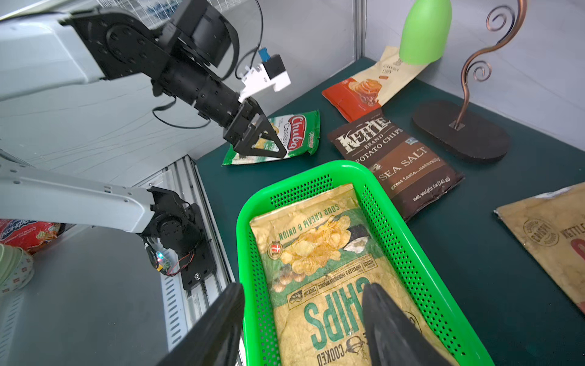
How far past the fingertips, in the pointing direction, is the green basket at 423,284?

0.133 metres

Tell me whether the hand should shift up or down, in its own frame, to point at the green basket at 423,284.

down

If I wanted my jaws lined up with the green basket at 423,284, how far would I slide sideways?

0.171 metres to the right

